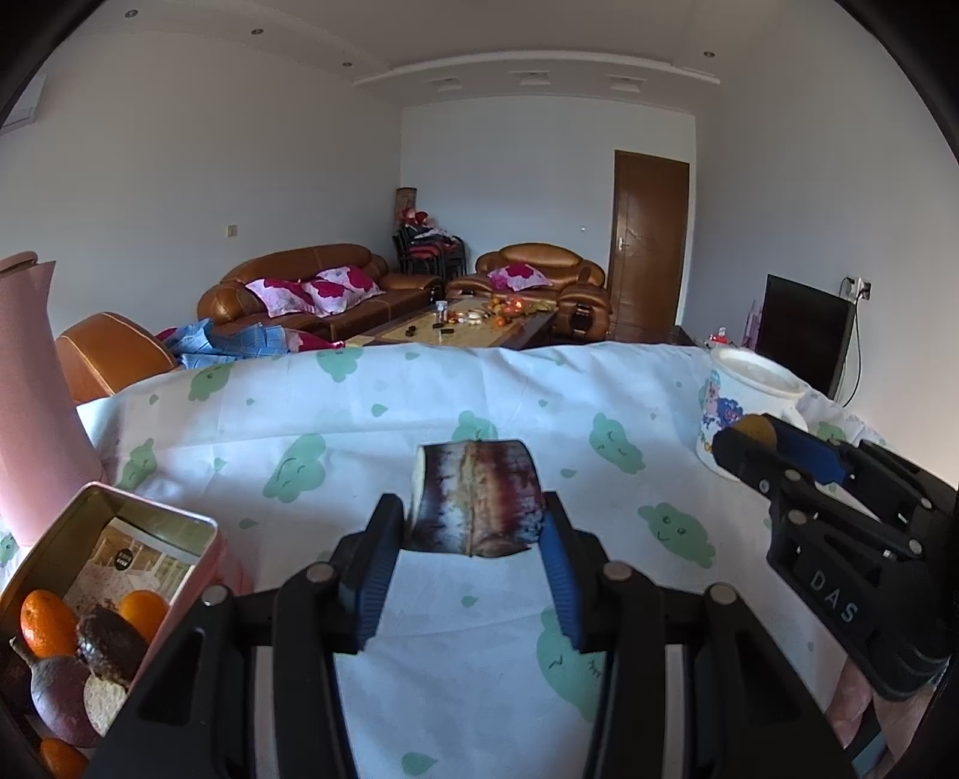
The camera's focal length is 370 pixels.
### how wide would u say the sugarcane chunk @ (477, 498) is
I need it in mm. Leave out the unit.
38

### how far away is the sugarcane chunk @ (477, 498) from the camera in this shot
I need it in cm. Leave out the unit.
10.1

